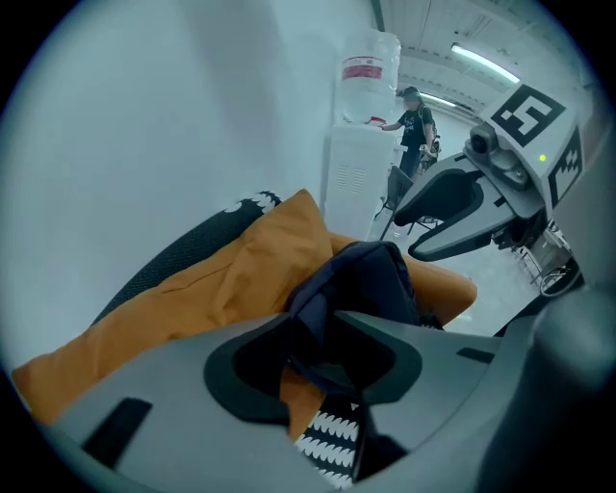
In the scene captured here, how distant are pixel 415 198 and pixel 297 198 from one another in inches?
8.97

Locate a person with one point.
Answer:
[416, 119]

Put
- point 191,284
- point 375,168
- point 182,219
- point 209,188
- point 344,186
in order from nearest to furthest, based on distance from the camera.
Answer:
1. point 191,284
2. point 182,219
3. point 209,188
4. point 375,168
5. point 344,186

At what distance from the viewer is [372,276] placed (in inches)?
5.82

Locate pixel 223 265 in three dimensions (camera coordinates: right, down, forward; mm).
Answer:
(-109, 26, 168)

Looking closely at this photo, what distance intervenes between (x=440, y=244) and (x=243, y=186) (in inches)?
14.83

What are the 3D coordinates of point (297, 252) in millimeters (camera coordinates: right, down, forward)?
(-17, 13, 224)

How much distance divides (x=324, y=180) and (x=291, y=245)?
0.614 metres

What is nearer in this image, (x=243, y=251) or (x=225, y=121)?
(x=243, y=251)

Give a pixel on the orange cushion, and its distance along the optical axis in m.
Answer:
(222,280), 0.145 m

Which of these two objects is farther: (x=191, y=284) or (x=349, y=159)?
(x=349, y=159)

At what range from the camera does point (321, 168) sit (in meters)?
0.675

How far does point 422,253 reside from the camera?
0.109m

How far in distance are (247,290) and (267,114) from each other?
16.07 inches

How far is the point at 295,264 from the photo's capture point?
0.211 meters

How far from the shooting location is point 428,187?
5.02 inches

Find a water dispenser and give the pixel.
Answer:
(351,177)

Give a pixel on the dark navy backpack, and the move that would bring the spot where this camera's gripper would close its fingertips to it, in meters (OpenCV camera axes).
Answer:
[371,280], offset (0.059, -0.014, 0.038)

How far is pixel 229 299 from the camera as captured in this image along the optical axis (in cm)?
13.3

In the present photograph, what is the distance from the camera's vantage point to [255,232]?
0.711 feet

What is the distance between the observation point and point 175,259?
18.6 cm
